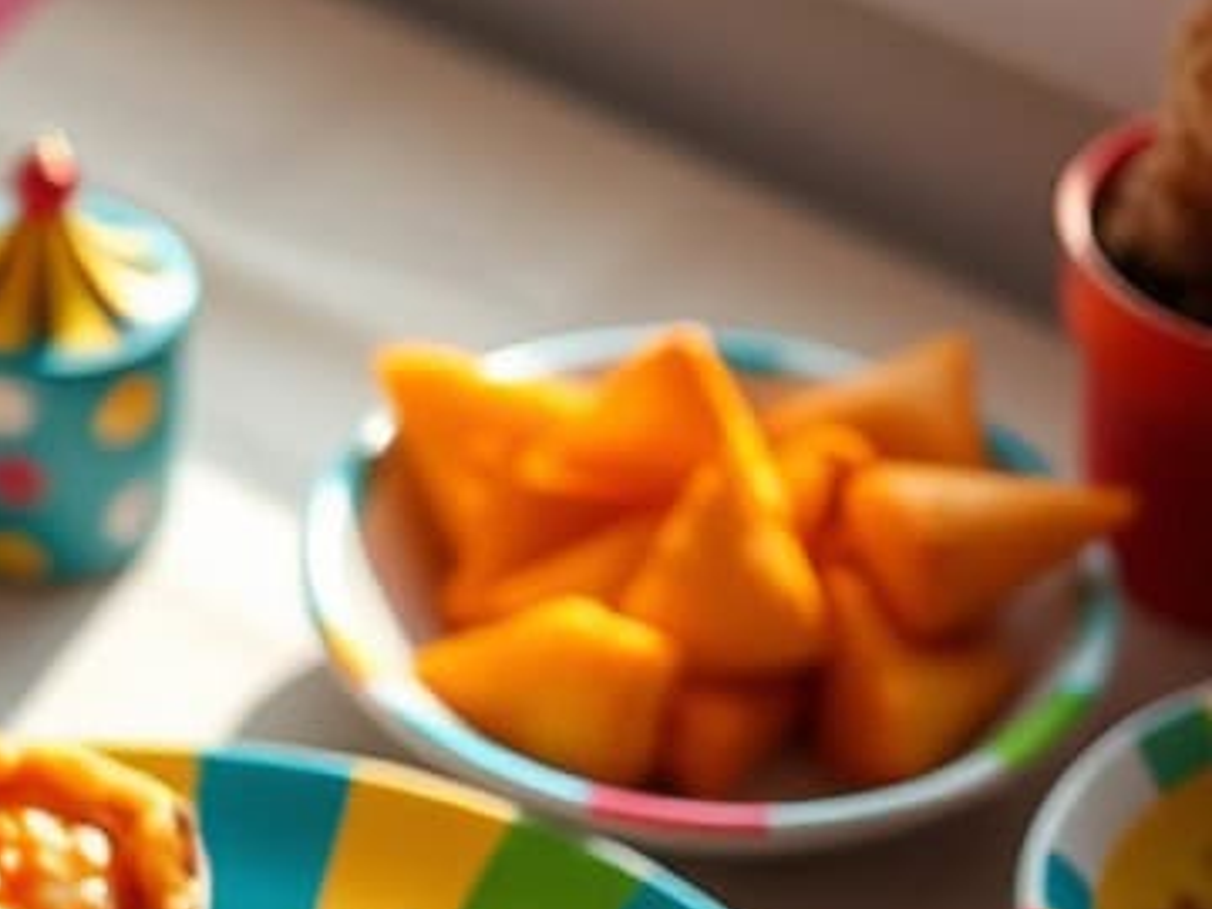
Tell me how far into the scene the point at (1031, 530) sits, measured from the camera.
Answer:
1.013 m
Tell me the distance from the camera to the triangular tortilla chip @ (964, 536).
Answer:
1.013 m
I'd like the distance from the camera to the colorful striped plate @ (799, 809).
Answer:
0.997 m
